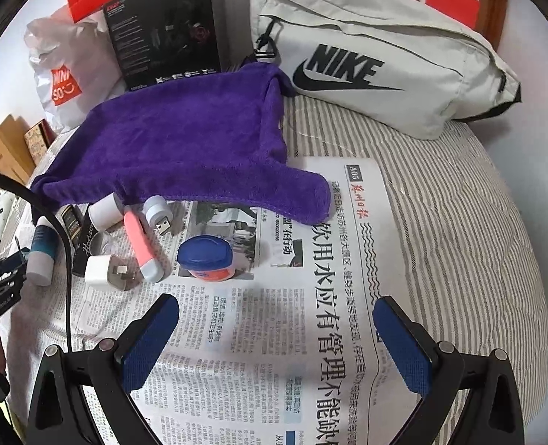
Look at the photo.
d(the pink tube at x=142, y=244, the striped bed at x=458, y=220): 303 mm
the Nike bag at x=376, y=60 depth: 194 mm
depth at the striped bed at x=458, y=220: 183 mm
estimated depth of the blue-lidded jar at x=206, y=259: 137 mm
